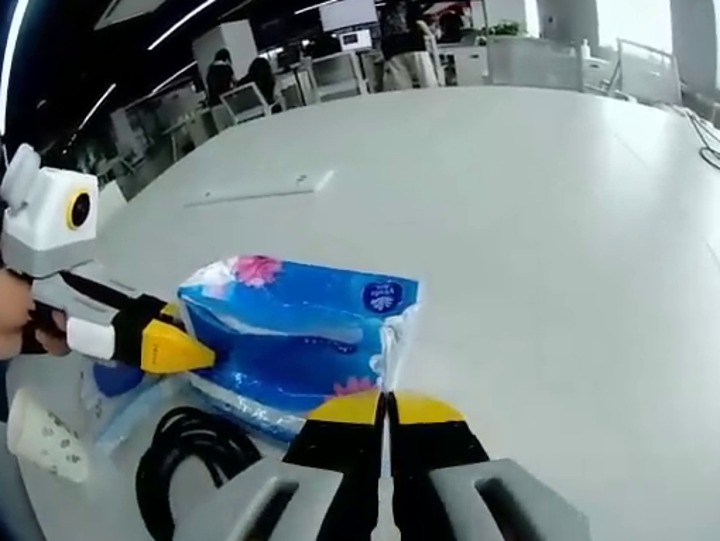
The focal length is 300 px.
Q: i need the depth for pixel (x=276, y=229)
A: About 30.7 centimetres from the camera.
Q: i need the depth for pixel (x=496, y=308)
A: About 17.4 centimetres from the camera.
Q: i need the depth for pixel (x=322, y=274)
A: About 17.7 centimetres from the camera.
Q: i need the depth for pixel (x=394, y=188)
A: About 31.1 centimetres from the camera.
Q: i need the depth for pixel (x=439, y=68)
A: About 217.4 centimetres from the camera.
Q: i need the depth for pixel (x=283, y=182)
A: About 39.5 centimetres from the camera.
